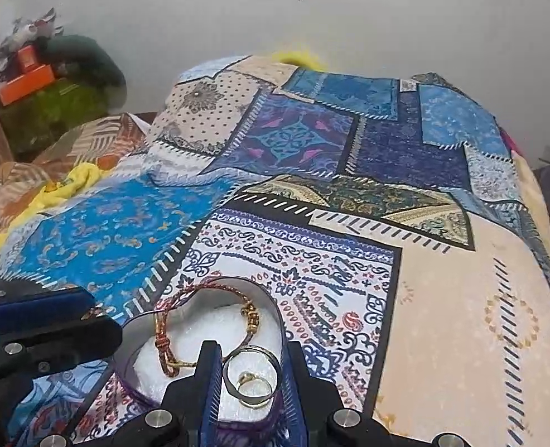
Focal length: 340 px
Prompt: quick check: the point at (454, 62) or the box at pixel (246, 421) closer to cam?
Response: The box at pixel (246, 421)

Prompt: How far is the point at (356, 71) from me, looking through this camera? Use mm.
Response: About 1332 millimeters

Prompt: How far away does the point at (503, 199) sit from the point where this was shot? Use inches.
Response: About 17.6 inches

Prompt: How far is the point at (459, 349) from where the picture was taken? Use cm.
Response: About 20.4 centimeters

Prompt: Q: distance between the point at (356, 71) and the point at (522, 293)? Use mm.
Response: About 1302 millimeters

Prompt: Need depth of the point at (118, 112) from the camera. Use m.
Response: About 1.717 meters

